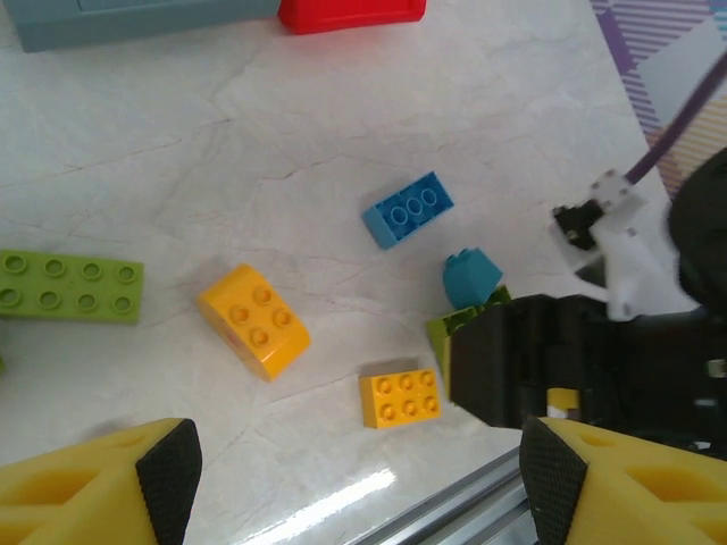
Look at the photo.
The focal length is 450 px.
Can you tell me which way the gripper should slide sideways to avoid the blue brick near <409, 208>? left
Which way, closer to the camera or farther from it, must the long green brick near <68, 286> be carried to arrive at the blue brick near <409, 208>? farther
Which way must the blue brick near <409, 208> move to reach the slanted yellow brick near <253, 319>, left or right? left
